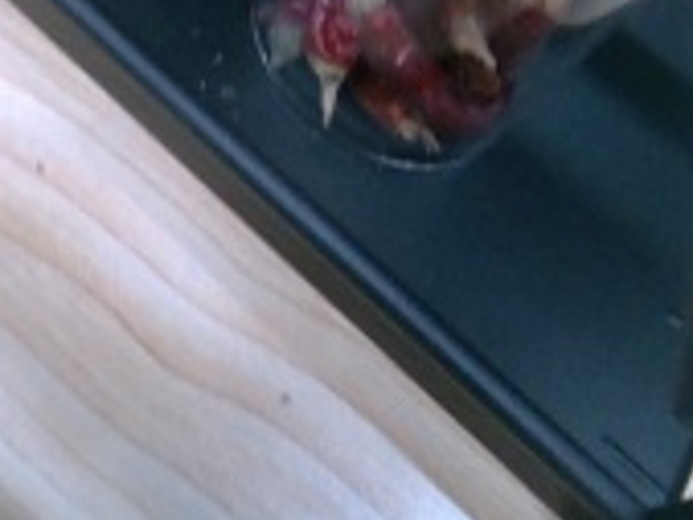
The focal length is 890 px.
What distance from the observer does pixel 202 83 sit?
17.9 centimetres

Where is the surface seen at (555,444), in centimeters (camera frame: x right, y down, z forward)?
(3.7, 3.3, 17.5)

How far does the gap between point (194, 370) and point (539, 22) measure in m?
0.09

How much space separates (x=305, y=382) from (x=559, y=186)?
0.254 feet

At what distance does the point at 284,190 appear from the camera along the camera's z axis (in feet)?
0.56

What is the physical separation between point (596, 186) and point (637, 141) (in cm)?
2.3

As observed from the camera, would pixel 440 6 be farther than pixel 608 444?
No

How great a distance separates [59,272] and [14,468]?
37 mm

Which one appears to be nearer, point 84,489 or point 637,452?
point 84,489

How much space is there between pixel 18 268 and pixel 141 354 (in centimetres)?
2.8

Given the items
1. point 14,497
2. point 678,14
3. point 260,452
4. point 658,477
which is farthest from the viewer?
point 678,14

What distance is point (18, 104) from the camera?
17.3 centimetres

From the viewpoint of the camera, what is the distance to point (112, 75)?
0.17m

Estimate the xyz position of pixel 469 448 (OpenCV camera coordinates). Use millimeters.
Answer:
(23, 37, 189)

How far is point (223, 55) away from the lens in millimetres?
185

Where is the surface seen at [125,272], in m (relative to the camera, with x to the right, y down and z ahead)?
(-0.043, 0.002, 0.169)

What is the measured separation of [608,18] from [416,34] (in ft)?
0.11

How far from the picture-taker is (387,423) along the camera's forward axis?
18.2 cm

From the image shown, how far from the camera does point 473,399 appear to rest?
174 mm

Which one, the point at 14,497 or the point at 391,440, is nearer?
the point at 14,497

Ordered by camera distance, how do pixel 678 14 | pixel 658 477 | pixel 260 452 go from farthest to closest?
pixel 678 14 → pixel 658 477 → pixel 260 452

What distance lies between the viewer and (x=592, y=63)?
0.786 feet

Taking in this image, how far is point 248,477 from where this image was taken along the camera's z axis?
0.538ft
